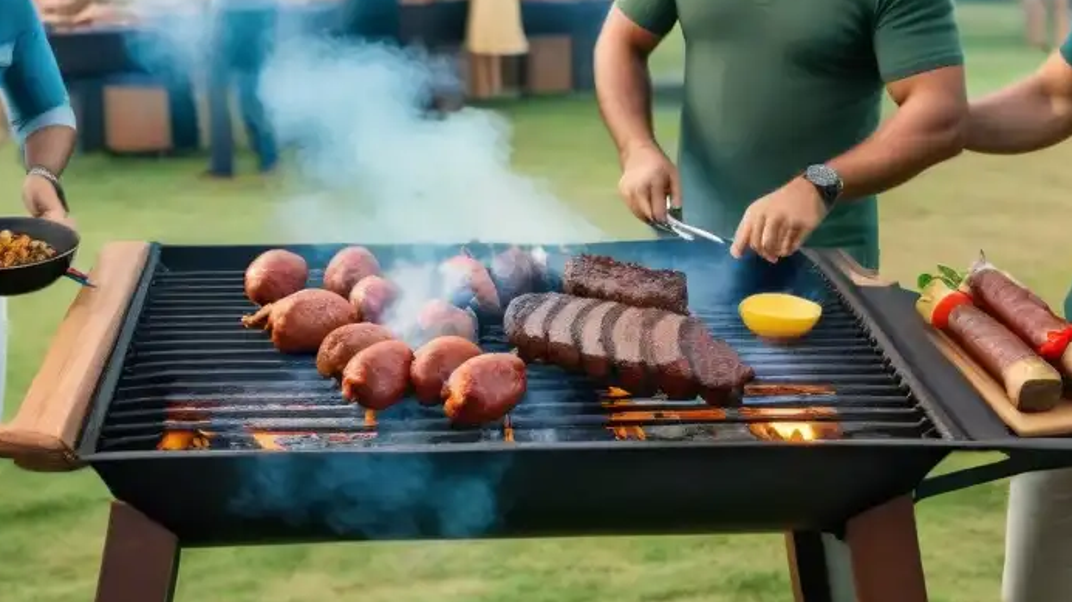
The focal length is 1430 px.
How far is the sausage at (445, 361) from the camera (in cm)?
278.7
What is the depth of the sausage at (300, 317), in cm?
305.3
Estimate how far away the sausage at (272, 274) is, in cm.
335.5
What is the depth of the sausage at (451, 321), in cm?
306.4
